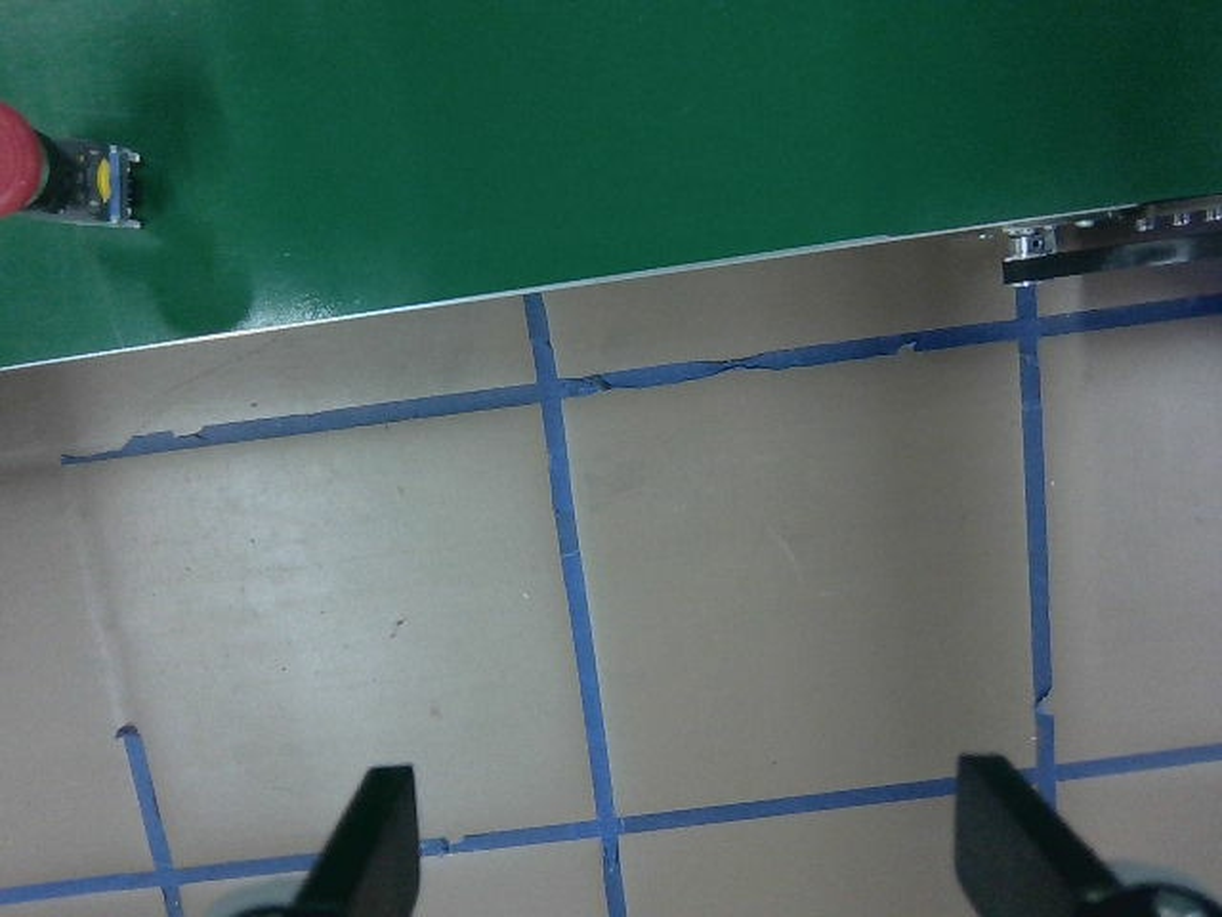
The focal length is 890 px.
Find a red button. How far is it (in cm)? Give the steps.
Pixel: (23, 153)
Opposite edges: (21, 115), (21, 207)
Size in the image = 207 - 115 = 92 px
Physical size ≈ 3.0 cm
Depth = focal length * physical size / size in the image = 890 * 3.0 / 92 = 29.0 cm
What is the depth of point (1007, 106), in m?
0.352
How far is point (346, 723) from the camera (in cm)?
47.6
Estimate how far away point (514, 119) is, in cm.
35.3
